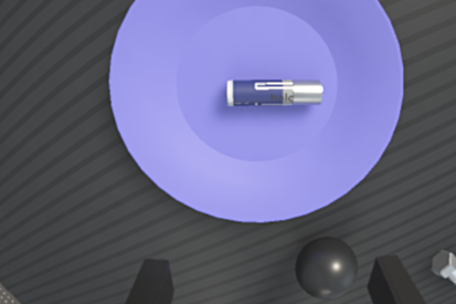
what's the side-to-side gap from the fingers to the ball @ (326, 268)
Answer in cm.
5.8 cm right
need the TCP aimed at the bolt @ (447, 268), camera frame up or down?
down
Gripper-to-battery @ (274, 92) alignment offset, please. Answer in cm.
1.0 cm right, 3.1 cm up
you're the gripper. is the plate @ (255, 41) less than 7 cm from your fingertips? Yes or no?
no
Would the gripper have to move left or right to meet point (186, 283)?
left
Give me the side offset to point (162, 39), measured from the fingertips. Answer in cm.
6.7 cm left
